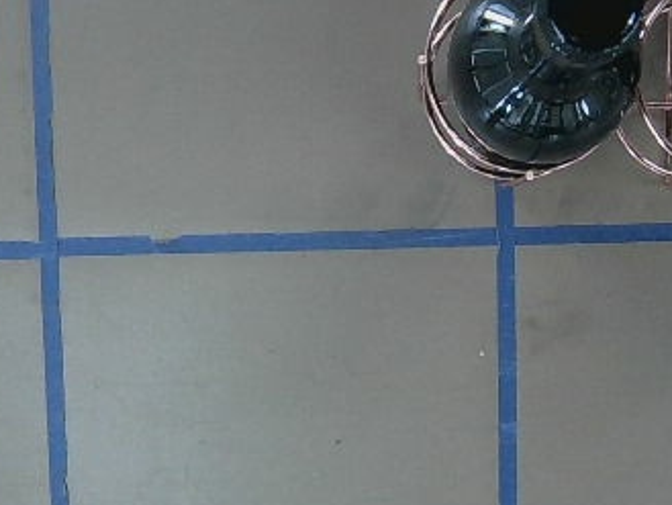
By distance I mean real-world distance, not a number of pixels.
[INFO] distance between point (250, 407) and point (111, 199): 0.134m.
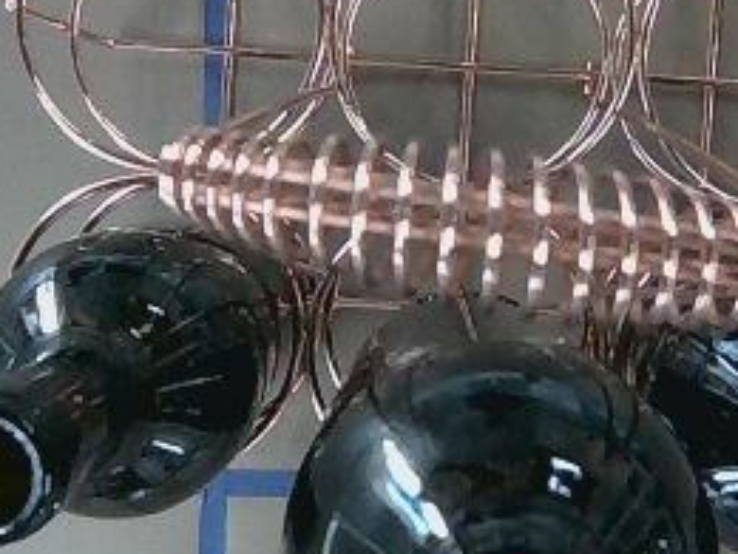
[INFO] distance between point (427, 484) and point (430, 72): 0.295m.
